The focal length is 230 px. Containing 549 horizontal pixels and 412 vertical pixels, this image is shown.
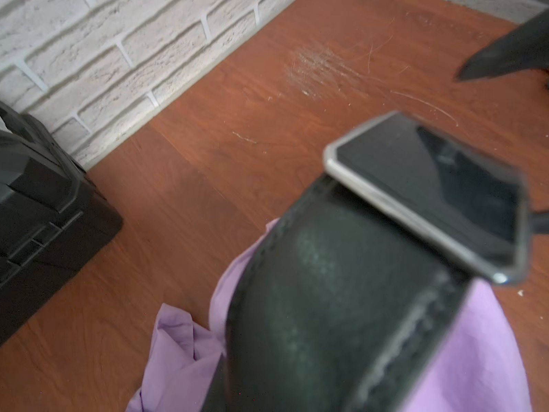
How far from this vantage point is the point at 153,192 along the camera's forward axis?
391 millimetres

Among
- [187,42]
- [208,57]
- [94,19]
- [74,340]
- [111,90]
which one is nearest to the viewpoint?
[74,340]

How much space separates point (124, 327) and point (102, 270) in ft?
0.315

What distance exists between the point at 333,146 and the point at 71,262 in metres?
0.413

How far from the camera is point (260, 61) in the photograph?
506 millimetres

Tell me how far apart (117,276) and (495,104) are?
65.9 centimetres

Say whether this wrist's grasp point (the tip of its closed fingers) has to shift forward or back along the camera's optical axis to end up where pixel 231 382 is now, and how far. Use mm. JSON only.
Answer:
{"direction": "back", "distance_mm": 33}

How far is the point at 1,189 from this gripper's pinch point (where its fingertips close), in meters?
0.292

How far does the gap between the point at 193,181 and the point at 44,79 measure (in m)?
0.272

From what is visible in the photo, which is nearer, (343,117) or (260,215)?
(260,215)

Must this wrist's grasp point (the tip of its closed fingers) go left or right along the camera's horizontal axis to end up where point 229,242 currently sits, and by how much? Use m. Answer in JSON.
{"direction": "left", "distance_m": 0.060}

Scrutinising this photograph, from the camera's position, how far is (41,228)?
0.804 feet

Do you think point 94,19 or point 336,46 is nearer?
point 94,19

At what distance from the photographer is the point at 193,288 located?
0.323m

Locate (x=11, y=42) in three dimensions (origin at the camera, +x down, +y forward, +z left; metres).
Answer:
(-0.213, 0.284, 0.363)

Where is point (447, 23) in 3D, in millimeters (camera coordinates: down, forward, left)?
(-336, 510, -335)

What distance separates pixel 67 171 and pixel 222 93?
12.31 inches

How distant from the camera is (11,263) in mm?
234

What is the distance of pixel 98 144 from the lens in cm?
44.3

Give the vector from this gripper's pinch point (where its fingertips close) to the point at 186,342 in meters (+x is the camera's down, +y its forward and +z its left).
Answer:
(0.111, 0.189, 0.103)

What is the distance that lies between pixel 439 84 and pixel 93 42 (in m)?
0.593

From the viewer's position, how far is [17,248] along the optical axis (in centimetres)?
23.5

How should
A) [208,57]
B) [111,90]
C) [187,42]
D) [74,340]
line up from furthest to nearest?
[208,57] → [187,42] → [111,90] → [74,340]

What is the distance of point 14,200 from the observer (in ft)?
0.687

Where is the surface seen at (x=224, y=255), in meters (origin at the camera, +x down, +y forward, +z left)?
(0.071, 0.340, 0.076)

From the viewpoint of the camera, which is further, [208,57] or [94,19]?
[208,57]

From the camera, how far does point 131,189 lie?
397 mm
